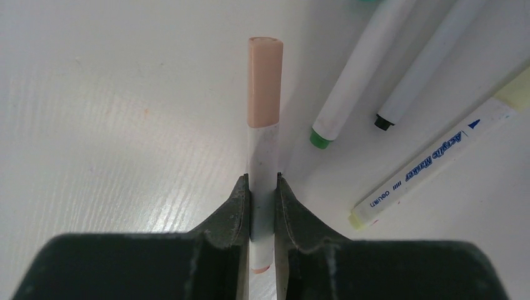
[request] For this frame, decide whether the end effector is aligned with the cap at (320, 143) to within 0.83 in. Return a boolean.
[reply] False
